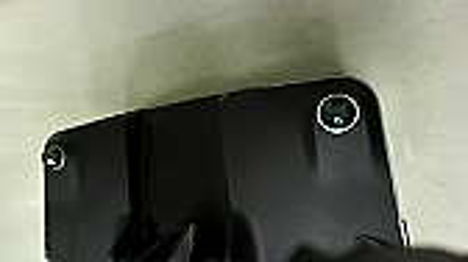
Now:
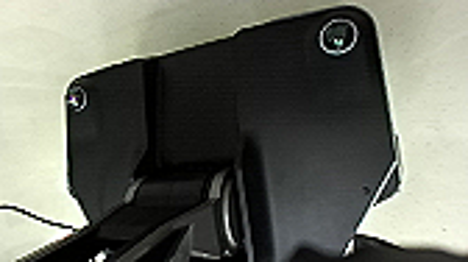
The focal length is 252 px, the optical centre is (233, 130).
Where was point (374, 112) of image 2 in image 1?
[379, 199]
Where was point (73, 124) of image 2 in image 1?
[51, 184]
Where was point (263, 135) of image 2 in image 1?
[255, 216]
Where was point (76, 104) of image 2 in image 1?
[54, 163]
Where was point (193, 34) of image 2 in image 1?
[184, 74]
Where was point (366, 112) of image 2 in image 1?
[370, 198]
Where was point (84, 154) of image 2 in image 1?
[63, 218]
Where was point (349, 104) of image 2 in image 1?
[351, 187]
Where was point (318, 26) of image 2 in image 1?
[316, 100]
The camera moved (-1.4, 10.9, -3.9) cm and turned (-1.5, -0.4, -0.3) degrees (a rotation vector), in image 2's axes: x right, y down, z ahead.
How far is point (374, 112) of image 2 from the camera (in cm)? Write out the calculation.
In image 1: (379, 199)
Lens distortion: small
With the camera's turn undone = (379, 199) rotated by (1.5, 0.4, 0.3) degrees = (380, 193)
Disparity in y = 193 - 112 = 81 px
Pixels from centre = 193 - 130 = 63 px
Depth = (focal length * move down - pixels from centre * move ahead) / disparity = (252 * 10.9 - 63 * (-3.9)) / 81 = (2746.8 - (-245.7)) / 81 = 2992.5 / 81 = 36.9 cm
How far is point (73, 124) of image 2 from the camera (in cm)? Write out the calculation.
In image 1: (51, 184)
Lens distortion: small
With the camera's turn undone = (51, 184) rotated by (1.5, 0.4, 0.3) degrees = (54, 176)
Disparity in y = 176 - 124 = 52 px
Pixels from centre = 176 - 130 = 46 px
Depth = (focal length * move down - pixels from centre * move ahead) / disparity = (252 * 10.9 - 46 * (-3.9)) / 52 = (2746.8 - (-179.4)) / 52 = 2926.2 / 52 = 56.3 cm
